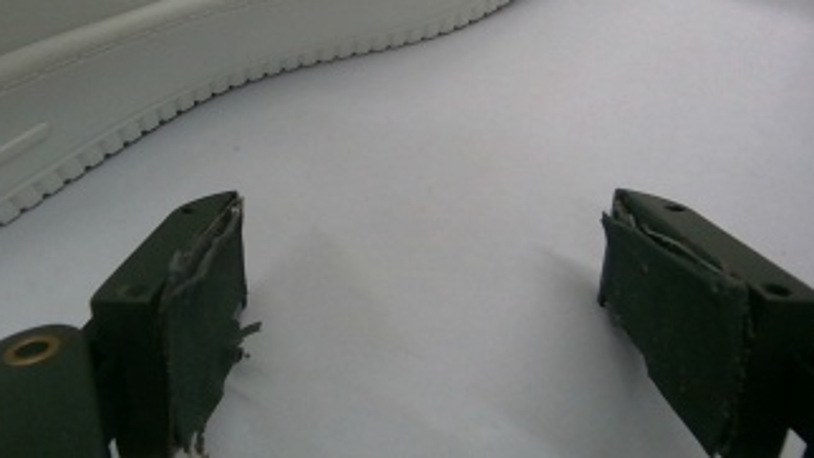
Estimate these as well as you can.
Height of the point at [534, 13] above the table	0 cm
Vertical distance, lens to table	10 cm
